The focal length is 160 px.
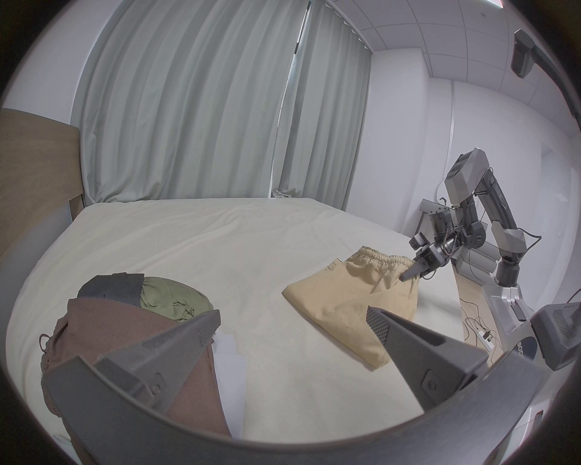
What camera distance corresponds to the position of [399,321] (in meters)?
0.064

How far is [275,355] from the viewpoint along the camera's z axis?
8.20 inches

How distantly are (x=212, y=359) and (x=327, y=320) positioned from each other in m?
0.203

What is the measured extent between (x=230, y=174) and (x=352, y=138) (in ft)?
5.468

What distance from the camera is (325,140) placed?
5.182ft

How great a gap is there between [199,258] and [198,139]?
0.924m

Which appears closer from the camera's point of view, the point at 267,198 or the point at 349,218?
the point at 349,218

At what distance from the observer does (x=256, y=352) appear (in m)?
0.206

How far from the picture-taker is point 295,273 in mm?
417

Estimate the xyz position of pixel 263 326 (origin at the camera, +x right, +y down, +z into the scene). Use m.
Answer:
(-0.049, 0.168, 0.255)

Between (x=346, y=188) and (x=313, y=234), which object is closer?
(x=313, y=234)

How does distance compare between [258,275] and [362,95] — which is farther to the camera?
[362,95]

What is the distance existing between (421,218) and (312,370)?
263.8 cm

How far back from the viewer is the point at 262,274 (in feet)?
1.285

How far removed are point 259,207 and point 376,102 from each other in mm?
2270

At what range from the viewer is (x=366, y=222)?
3.894 ft

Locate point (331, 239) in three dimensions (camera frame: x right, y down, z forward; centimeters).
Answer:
(18.4, 3.1, 69.1)

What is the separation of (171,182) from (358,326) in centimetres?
124.1

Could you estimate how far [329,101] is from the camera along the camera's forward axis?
4.463ft

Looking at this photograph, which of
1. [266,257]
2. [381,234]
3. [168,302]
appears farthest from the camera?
[381,234]

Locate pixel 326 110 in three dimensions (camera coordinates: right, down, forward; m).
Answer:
(0.388, -1.321, 1.398)

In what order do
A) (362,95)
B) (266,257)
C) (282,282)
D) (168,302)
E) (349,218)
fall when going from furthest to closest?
(362,95)
(349,218)
(266,257)
(282,282)
(168,302)

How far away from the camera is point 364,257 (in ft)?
1.225
